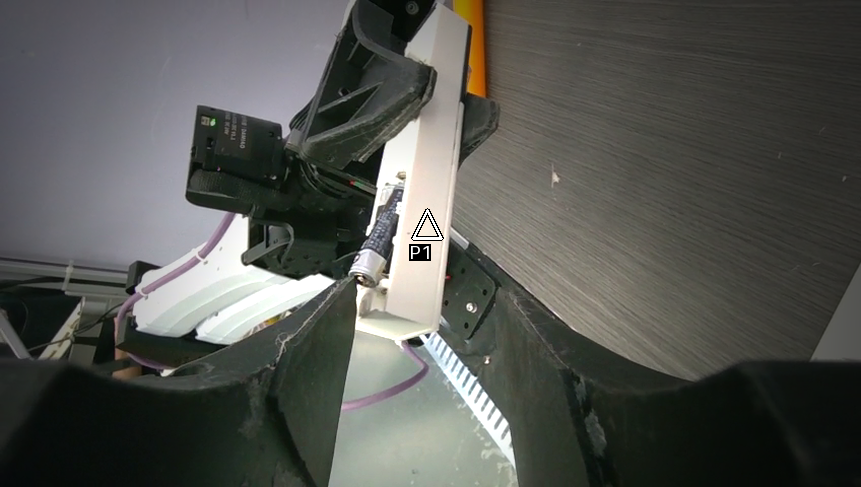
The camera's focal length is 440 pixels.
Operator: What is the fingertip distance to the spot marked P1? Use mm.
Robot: Approx. 25 millimetres.
